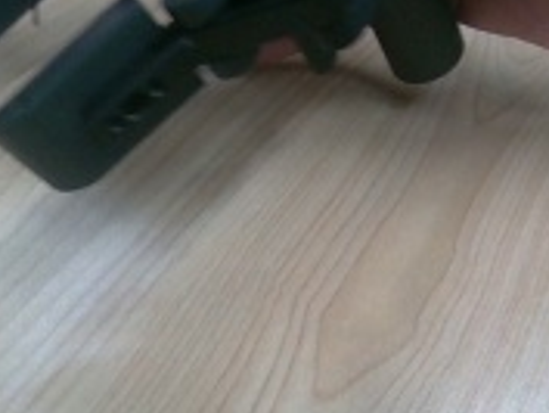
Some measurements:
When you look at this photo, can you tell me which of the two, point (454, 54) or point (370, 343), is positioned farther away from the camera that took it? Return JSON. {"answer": "point (454, 54)"}
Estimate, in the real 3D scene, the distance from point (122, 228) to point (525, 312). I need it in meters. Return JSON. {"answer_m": 0.112}
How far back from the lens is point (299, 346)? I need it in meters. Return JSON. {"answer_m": 0.169}
